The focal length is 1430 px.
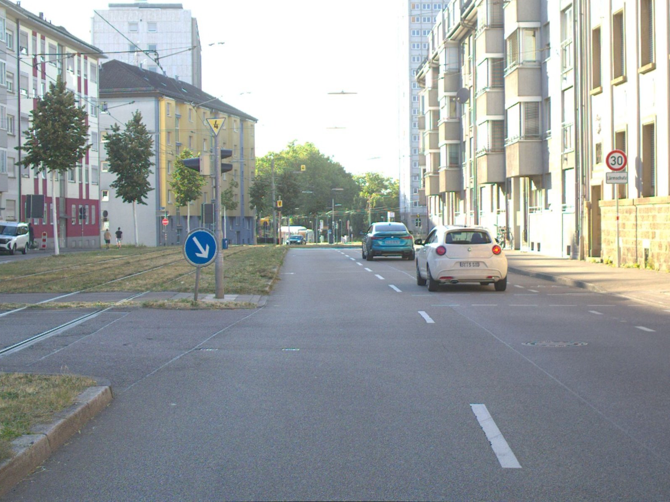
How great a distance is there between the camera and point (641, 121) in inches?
1553

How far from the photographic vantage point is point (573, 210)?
49968 mm

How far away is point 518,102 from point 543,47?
6.56 meters

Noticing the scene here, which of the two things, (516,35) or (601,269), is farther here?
(516,35)

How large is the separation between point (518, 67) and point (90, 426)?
2138 inches

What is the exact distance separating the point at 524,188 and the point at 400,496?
55.2 metres

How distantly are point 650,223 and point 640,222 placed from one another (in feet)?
3.79

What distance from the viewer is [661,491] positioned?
817cm

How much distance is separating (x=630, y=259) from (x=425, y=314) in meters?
19.3

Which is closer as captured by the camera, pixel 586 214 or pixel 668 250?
pixel 668 250

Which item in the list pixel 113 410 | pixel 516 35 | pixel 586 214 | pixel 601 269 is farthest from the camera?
pixel 516 35

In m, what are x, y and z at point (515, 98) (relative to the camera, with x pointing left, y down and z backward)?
(-7.92, -6.67, -63.10)

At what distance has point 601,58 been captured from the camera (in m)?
45.1

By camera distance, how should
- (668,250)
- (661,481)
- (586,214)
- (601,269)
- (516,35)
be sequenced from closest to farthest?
(661,481)
(668,250)
(601,269)
(586,214)
(516,35)

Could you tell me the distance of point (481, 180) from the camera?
77344mm

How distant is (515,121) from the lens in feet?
207

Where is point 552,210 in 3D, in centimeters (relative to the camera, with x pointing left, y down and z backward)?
(-823, -151, -5430)

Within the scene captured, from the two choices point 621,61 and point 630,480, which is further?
point 621,61

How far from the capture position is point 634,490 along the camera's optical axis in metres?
8.20

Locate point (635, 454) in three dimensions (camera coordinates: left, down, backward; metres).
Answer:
(-1.99, 1.34, -9.53)

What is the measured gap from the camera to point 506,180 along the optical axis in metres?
63.2

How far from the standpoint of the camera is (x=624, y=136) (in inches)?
1644

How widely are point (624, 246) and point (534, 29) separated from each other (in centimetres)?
1424
